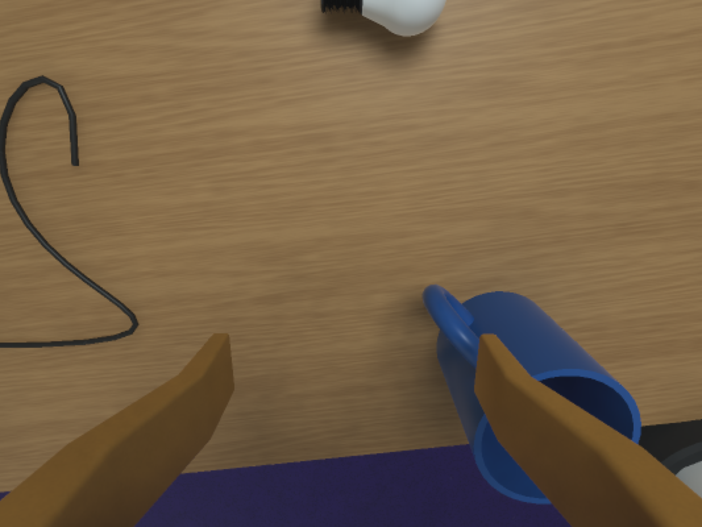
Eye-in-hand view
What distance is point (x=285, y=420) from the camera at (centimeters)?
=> 26.1
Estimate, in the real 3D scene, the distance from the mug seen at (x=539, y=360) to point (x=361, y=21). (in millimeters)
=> 166
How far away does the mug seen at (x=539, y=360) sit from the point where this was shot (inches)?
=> 6.5
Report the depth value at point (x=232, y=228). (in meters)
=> 0.224
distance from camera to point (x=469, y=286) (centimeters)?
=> 23.4
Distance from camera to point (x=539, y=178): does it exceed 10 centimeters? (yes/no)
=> Yes.
